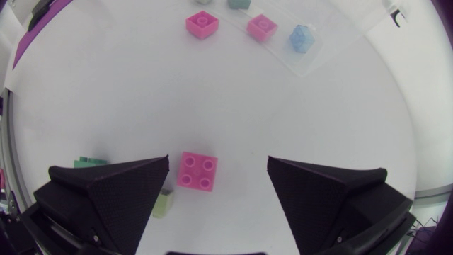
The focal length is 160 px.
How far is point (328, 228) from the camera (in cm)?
4.0
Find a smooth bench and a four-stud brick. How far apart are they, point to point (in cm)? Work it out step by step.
Smooth bench: pixel (319, 106), depth ≈ 19.0 cm
Four-stud brick: pixel (197, 171), depth ≈ 13.3 cm
Offset across the image ≈ 16.8 cm
Depth offset = 19.0 − 13.3 = 5.7 cm
Total distance = √(offset across the image² + depth offset²) = √(16.8² + 5.7²) = 17.7 cm
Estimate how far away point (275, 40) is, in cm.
21.3
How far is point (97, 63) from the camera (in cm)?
16.9
